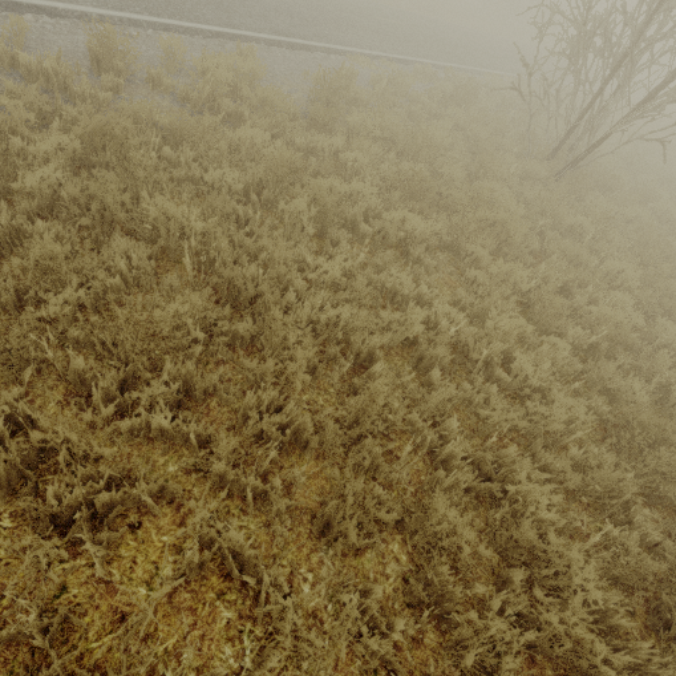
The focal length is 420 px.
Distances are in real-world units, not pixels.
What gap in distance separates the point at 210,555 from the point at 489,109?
46.4 feet

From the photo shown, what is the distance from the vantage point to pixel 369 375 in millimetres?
3965

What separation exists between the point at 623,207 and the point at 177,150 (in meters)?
9.12

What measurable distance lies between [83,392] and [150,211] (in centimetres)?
176

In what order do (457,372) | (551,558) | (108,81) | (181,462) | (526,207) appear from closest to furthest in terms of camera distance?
(181,462) < (551,558) < (457,372) < (108,81) < (526,207)

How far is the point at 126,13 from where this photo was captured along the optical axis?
7.77 metres

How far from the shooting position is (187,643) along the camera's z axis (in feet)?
7.79

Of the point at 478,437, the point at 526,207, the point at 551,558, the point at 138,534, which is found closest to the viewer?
the point at 138,534

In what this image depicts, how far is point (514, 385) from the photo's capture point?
472 centimetres

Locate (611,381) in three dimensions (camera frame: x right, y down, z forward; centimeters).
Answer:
(318, 50, 510)

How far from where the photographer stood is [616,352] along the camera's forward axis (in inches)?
220

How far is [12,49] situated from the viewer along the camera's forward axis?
19.0 feet

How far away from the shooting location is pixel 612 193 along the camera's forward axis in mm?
10815

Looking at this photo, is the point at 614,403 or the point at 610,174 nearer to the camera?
the point at 614,403

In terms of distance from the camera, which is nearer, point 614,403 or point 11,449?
point 11,449

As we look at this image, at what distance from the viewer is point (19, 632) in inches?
84.2

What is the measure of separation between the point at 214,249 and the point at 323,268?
3.70ft

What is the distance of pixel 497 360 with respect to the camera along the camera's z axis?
4.65m

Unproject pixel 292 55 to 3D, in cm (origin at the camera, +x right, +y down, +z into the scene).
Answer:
(-111, -687, 1001)

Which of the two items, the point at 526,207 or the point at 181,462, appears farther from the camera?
the point at 526,207

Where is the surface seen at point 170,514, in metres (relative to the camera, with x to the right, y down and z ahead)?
(-1.12, 1.17, 2.85)

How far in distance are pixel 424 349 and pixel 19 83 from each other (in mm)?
6181

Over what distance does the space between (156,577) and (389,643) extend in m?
1.46
